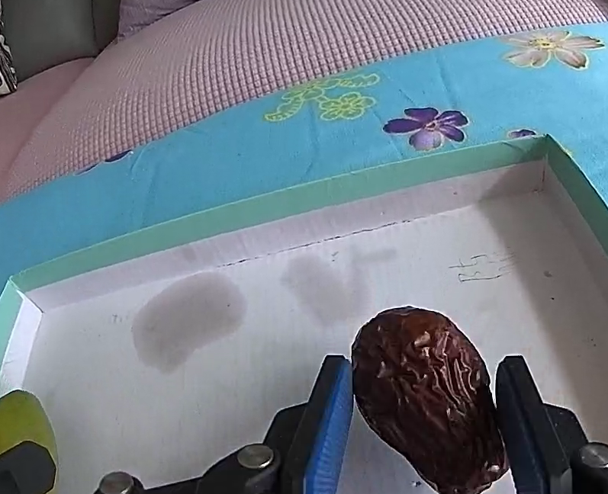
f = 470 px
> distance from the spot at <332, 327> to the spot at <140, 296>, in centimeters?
I'd say 10.6 centimeters.
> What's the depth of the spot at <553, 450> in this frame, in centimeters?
That's 6.7 centimeters.
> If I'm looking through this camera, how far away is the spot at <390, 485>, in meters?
I'd say 0.132 meters.
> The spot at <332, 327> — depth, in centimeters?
The depth is 18.1 centimeters.
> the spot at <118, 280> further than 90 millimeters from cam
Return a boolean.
True
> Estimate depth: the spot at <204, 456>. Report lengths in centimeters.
It's 15.9 centimeters away.
